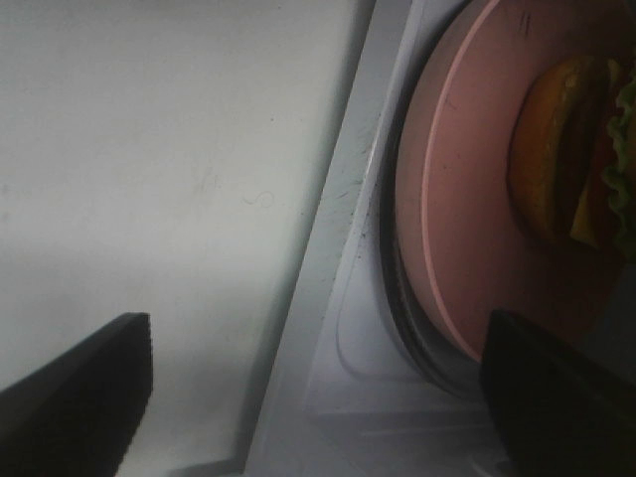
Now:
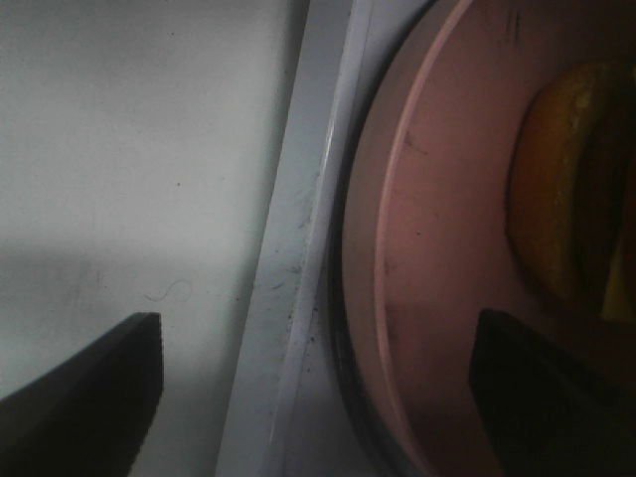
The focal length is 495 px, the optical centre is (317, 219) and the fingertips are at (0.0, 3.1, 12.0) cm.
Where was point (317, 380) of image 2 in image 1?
[365, 265]
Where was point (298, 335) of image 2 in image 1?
[356, 228]
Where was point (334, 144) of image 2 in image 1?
[392, 95]
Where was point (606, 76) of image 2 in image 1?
[589, 66]
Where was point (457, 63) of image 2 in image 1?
[485, 45]
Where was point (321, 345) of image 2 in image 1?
[369, 240]
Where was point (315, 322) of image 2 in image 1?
[367, 223]
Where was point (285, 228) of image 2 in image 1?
[350, 154]
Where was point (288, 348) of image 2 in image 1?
[349, 235]
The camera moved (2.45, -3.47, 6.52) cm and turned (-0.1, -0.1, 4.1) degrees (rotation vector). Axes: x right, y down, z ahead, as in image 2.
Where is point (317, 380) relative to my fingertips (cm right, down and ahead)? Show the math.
Match in image 1: (365, 265)
Lens distortion: small
Without the rotation = (365, 265) rotated by (0.1, 0.1, -4.1) degrees = (369, 261)
Shift in y = 261 − 380 = -119 px
Pixels from centre = 261 − 219 = 42 px
Depth = (focal length × move down − pixels from centre × move ahead) ÷ shift = (495 × (-3.47) − 42 × 6.52) ÷ (-119) = (-1717.65 − 273.84) ÷ (-119) = -1991.49 ÷ (-119) = 16.7 cm
Right of the camera = (x − centre x) × depth ÷ focal length = (317 − 317) × 16.7 ÷ 495 = 0.0 cm
Down from the camera = (y − centre y) × depth ÷ focal length = (380 − 219) × 16.7 ÷ 495 = 5.4 cm
Offset = (right, down, depth) − fingertips = (0.0, 5.4, 16.7) − (0.0, 3.1, 12.0) = (0.0, 2.3, 4.7) cm
Between the fingers? no
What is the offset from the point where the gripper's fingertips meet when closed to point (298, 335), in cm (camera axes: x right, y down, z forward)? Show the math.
Match in image 1: (356, 228)
Lens distortion: small
Without the rotation = (356, 228) rotated by (0.1, 0.1, -4.1) degrees = (357, 224)
Shift in y = 224 − 335 = -111 px
Pixels from centre = 224 − 219 = 5 px
Depth = (focal length × move down − pixels from centre × move ahead) ÷ shift = (495 × (-3.47) − 5 × 6.52) ÷ (-111) = (-1717.65 − 32.6) ÷ (-111) = -1750.25 ÷ (-111) = 15.8 cm
Right of the camera = (x − centre x) × depth ÷ focal length = (298 − 317) × 15.8 ÷ 495 = -0.6 cm
Down from the camera = (y − centre y) × depth ÷ focal length = (335 − 219) × 15.8 ÷ 495 = 3.7 cm
Offset = (right, down, depth) − fingertips = (-0.6, 3.7, 15.8) − (0.0, 3.1, 12.0) = (-0.6, 0.6, 3.8) cm
Between the fingers? no
